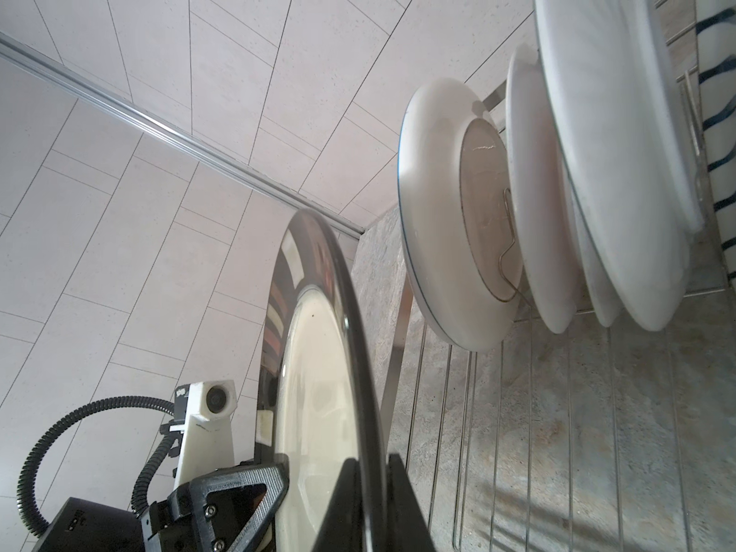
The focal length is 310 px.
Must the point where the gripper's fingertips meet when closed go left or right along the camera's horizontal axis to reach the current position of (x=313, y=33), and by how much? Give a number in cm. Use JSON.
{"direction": "left", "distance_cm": 7.8}

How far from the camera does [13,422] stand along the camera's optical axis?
0.528 m

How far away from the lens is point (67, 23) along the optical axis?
564 millimetres

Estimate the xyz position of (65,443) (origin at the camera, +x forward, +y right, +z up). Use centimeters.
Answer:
(55.0, -56.5, -29.1)

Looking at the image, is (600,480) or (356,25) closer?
(600,480)

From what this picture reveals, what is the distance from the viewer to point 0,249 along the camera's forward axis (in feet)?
1.893

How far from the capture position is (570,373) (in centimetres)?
25.9

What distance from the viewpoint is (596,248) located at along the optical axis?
0.406 ft

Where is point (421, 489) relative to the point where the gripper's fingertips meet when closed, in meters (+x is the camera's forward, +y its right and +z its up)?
(0.257, 0.064, -0.177)

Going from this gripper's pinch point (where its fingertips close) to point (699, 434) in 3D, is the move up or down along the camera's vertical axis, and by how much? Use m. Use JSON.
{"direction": "down", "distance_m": 0.032}

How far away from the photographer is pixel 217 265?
73.9 centimetres

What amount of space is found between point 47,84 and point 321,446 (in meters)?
0.936

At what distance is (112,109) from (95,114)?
0.122ft

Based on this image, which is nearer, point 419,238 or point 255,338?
point 419,238

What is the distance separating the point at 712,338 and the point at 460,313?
15.5cm

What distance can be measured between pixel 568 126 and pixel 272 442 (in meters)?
0.242

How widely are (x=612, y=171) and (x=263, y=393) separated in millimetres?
248

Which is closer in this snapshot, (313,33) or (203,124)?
(313,33)

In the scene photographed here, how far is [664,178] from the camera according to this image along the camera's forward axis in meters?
0.130

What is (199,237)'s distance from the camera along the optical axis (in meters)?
0.734

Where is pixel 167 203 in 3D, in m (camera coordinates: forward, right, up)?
(0.719, -0.461, 0.154)

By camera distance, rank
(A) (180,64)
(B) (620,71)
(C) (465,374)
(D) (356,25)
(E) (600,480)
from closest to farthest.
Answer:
1. (B) (620,71)
2. (E) (600,480)
3. (C) (465,374)
4. (D) (356,25)
5. (A) (180,64)

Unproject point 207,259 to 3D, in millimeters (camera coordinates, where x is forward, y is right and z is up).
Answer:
(732, -381, 34)

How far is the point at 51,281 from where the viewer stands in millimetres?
598

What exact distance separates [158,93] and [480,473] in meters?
0.836

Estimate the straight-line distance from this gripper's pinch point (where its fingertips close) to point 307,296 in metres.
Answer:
0.088

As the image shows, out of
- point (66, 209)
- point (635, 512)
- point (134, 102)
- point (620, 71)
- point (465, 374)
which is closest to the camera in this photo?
point (620, 71)
